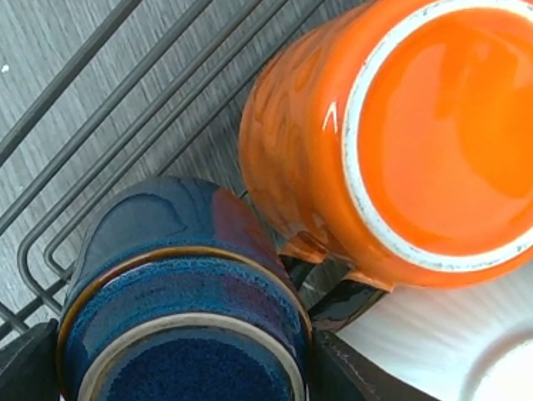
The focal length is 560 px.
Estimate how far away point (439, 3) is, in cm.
13.2
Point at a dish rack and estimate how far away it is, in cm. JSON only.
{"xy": [271, 14], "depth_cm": 23.4}
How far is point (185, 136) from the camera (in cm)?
24.1
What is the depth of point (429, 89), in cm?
13.7
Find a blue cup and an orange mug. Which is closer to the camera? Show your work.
Blue cup: pixel (185, 327), depth ≈ 11.8 cm
Orange mug: pixel (419, 141), depth ≈ 14.0 cm
Depths: 11.8 < 14.0
Closer to the camera: blue cup
